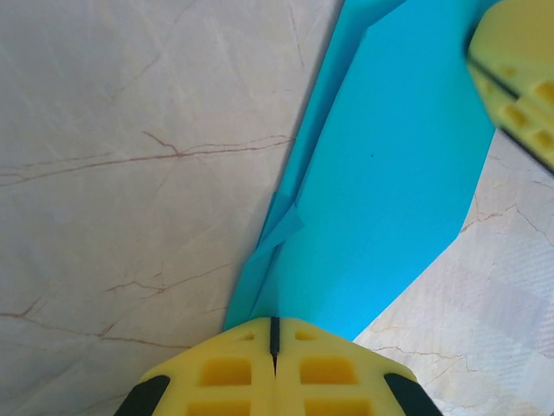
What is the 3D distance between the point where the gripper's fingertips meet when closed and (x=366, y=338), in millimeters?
47

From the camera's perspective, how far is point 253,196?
0.08 metres

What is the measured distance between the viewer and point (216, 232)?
0.250ft

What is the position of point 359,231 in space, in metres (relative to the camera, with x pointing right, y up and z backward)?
(0.027, -0.007, -0.103)

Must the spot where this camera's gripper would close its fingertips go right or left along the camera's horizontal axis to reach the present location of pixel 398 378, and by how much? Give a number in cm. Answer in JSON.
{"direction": "right", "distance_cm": 2.2}

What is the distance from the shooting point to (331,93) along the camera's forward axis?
8.2 cm

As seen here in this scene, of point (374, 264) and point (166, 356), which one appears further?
point (374, 264)

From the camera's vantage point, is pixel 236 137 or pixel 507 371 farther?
pixel 507 371

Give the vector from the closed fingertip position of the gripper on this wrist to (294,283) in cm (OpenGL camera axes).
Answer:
(0.5, 1.5, -0.1)

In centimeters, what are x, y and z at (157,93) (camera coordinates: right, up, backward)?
(-2.1, 2.1, -6.1)

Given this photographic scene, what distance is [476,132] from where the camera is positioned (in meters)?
0.12

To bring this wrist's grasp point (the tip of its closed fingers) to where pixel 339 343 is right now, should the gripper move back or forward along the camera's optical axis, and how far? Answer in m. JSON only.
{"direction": "back", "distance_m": 0.019}

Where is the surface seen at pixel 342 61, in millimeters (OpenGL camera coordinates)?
(17, 35, -81)

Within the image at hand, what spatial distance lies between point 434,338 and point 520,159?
0.300ft

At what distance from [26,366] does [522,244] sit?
0.22m

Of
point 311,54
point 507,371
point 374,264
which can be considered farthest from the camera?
point 507,371

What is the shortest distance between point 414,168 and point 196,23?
80 mm

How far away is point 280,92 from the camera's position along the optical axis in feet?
0.25

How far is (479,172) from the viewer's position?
0.14 meters

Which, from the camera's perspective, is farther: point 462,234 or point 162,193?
point 462,234

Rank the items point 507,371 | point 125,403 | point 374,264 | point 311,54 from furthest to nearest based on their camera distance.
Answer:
point 507,371 > point 374,264 > point 311,54 > point 125,403

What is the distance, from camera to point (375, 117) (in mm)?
93

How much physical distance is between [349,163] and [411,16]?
42mm

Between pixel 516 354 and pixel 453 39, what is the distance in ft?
0.79

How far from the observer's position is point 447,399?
0.19m

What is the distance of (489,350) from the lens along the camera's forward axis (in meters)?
0.21
